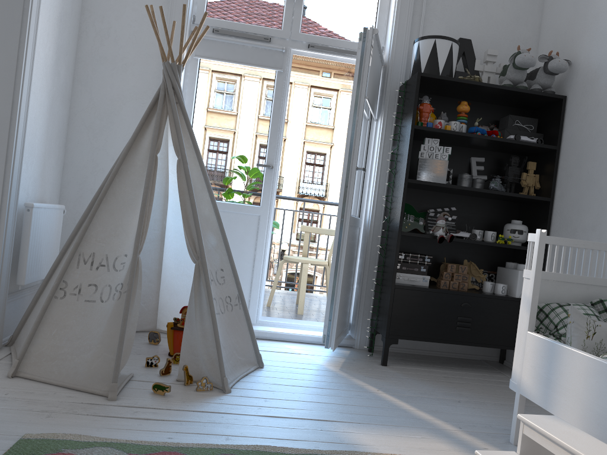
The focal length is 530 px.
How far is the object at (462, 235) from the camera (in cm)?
314.0
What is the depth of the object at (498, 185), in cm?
319.5
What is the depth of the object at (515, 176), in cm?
326.2
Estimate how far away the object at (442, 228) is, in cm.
300.4
